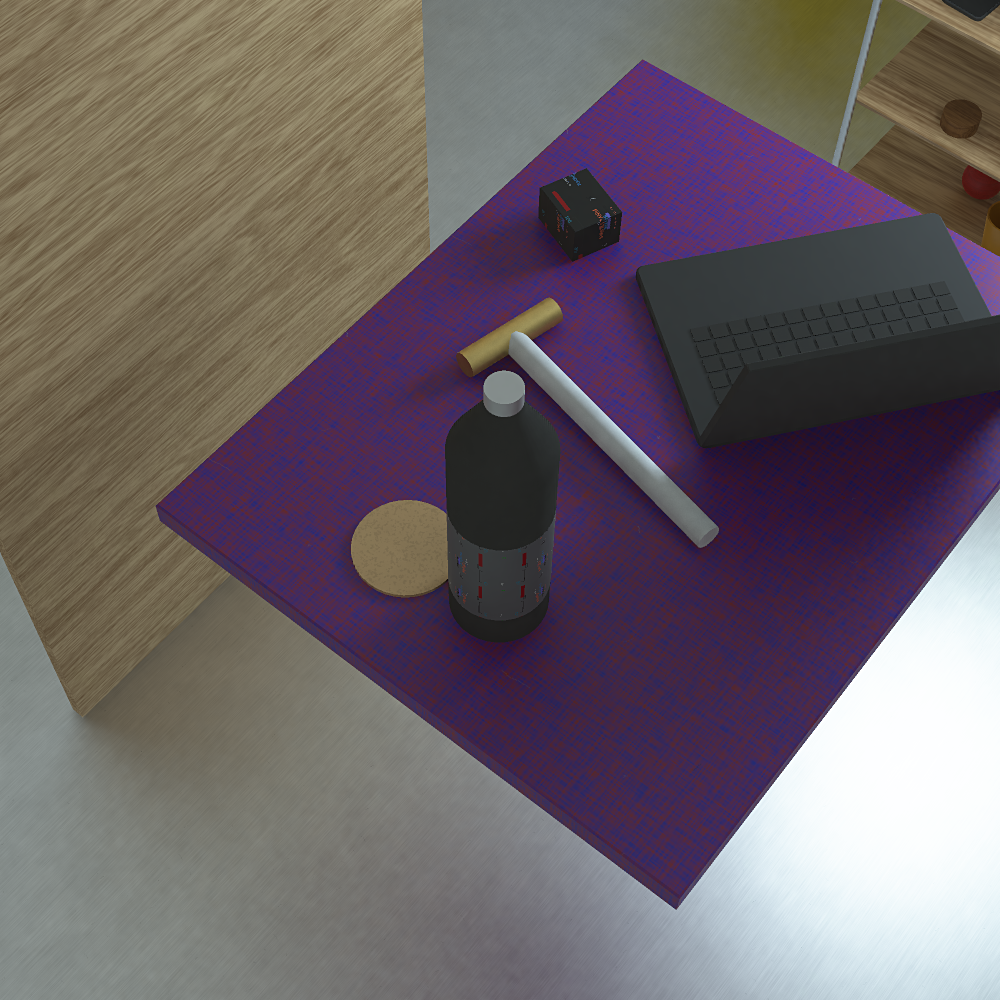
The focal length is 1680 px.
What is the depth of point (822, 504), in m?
1.531
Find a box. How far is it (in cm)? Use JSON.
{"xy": [579, 214], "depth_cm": 165.6}
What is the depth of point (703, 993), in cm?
216.5
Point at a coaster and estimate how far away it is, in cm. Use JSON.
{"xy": [402, 548], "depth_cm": 149.5}
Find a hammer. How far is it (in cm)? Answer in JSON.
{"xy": [584, 412], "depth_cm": 155.3}
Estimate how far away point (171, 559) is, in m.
2.316
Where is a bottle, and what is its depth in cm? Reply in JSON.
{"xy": [501, 512], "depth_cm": 127.3}
